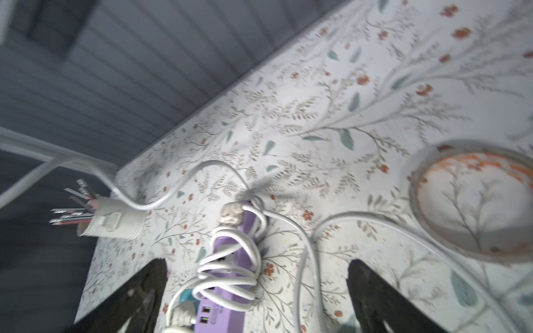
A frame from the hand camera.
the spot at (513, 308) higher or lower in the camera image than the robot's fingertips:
Lower
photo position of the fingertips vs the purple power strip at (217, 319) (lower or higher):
Higher
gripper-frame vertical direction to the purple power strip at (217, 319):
Down
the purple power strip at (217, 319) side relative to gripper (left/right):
Left
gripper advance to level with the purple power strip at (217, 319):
51 millimetres
